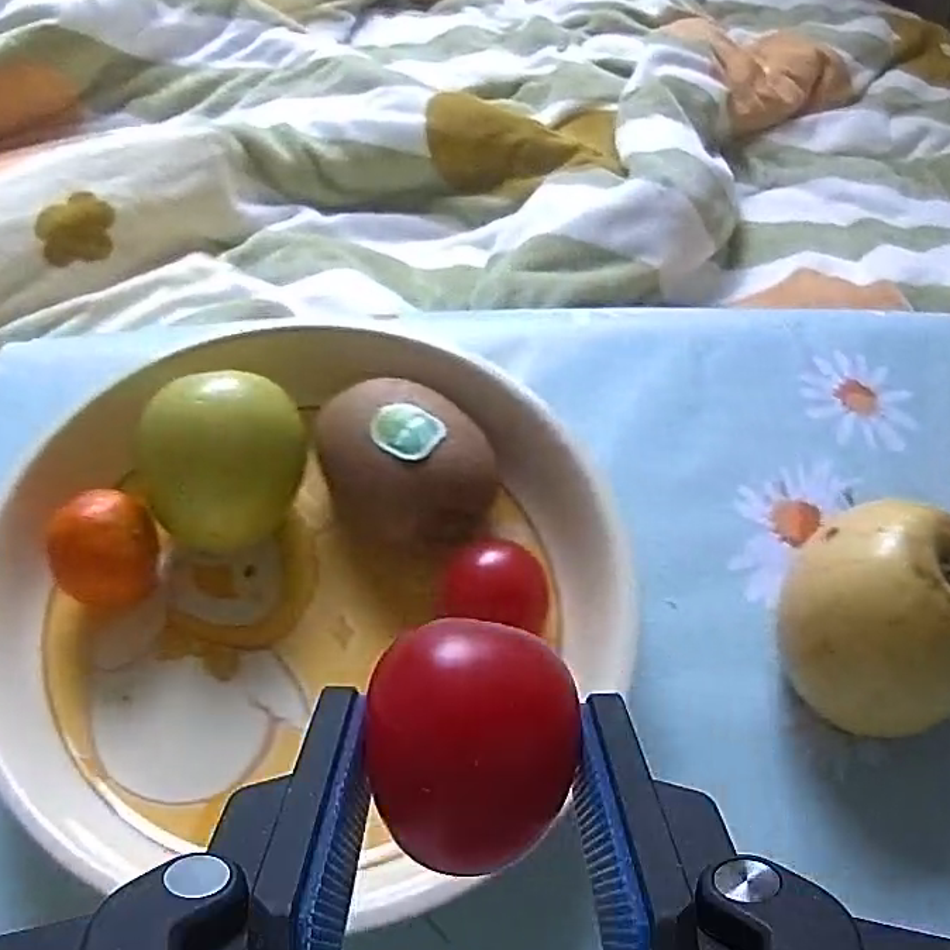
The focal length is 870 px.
If a lid made to fit the yellow apple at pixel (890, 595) were put over the red tomato at pixel (475, 711), would it be too small? no
Which way should the wrist shift in the image, right or left, to go from hovering above the yellow apple to hovering above the red tomato at pixel (475, 711)? left
Suppose a light puff of air blows the red tomato at pixel (475, 711) slightly toward the camera's left. Do the red tomato at pixel (475, 711) and the yellow apple end up closer together or further apart? further apart
